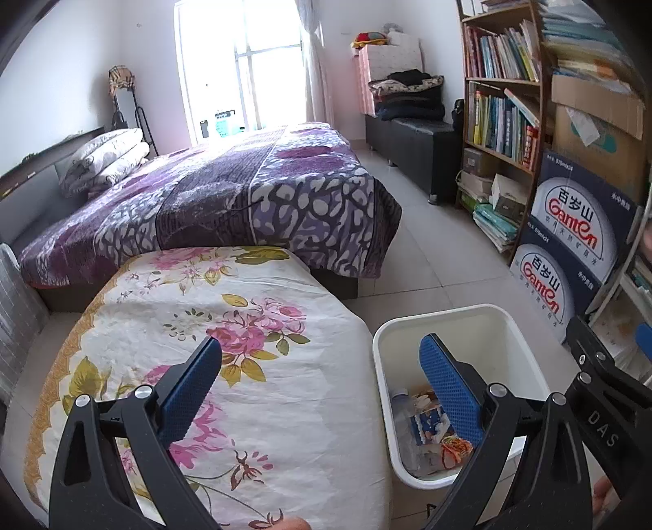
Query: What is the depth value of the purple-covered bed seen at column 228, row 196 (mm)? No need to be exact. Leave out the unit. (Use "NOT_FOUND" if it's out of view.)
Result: 529
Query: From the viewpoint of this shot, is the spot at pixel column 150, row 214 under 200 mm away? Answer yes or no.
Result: No
